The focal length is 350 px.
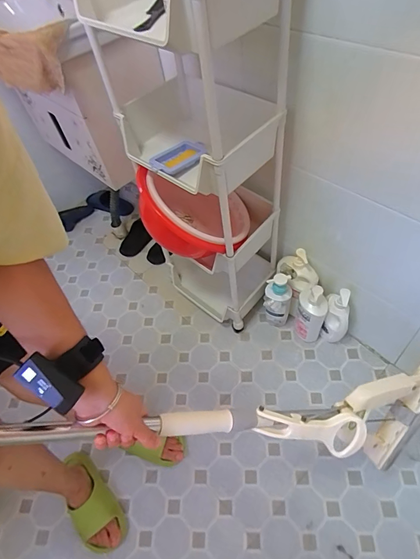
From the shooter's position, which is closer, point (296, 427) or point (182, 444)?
point (296, 427)

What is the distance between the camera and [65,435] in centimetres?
43.6

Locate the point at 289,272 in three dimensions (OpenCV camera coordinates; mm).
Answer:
(239, -23, 1033)

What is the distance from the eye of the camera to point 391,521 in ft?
2.862

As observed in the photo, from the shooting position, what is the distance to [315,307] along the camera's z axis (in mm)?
999

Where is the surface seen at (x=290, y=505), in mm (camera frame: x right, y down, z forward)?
(209, 582, 907)

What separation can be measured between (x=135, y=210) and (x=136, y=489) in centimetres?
107.1

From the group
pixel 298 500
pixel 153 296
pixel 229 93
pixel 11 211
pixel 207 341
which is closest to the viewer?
pixel 11 211

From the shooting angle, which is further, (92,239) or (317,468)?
(92,239)

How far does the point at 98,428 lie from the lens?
1.477 feet

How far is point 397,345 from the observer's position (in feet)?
3.282

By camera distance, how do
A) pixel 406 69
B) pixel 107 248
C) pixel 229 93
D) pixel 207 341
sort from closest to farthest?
pixel 406 69, pixel 229 93, pixel 207 341, pixel 107 248

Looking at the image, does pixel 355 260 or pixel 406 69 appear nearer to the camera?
pixel 406 69

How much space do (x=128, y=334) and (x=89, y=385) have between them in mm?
834

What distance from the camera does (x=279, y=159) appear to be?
2.687 feet

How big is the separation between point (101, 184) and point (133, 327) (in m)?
0.866

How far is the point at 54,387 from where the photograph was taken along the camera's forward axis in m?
0.371

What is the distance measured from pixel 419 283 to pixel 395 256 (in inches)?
3.45

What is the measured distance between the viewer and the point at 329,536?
0.866 meters

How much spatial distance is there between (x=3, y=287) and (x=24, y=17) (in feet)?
3.428

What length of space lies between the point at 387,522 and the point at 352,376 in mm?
363

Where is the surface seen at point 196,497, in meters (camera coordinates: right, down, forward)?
(-0.035, 0.582, 0.948)

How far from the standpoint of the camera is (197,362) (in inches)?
45.40
